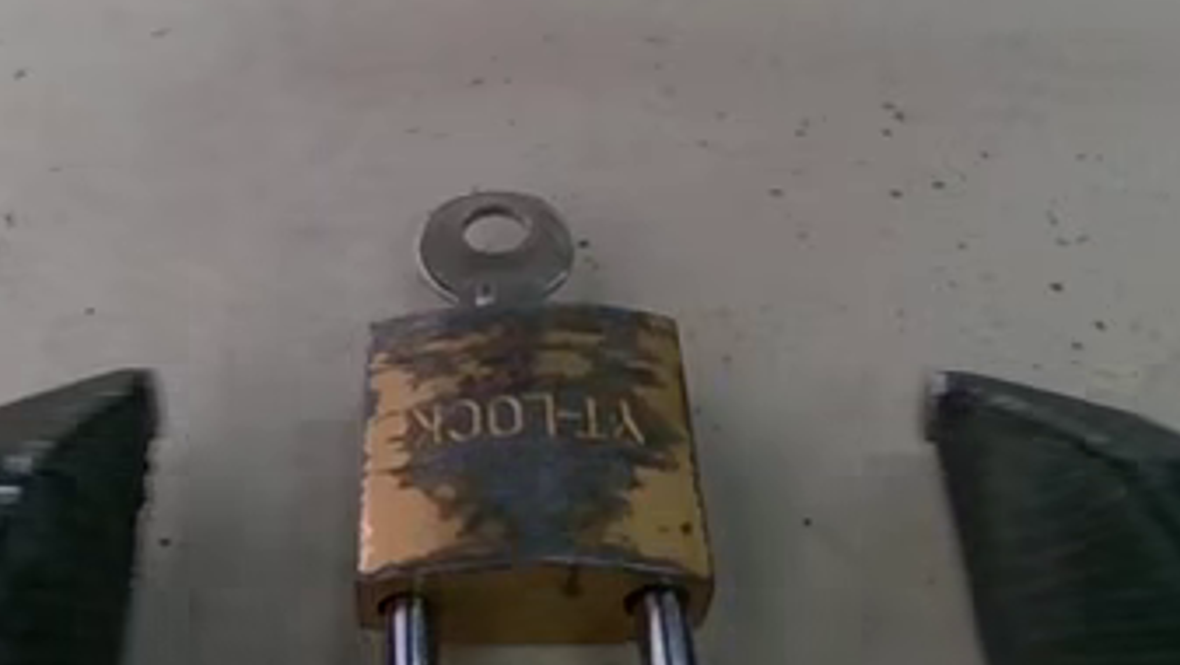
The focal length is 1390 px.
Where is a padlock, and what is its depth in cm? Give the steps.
Pixel: (533, 516)
Edges: (362, 540), (705, 540)
Size in pixels = 705 - 362 = 343 px
Real size ≈ 2.2 cm
Distance from the camera = focal length × real size / size in pixels = 1390 × 2.2 / 343 = 8.9 cm
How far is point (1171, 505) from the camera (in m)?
0.077
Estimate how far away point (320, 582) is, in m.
0.098
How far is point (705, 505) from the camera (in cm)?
10.2
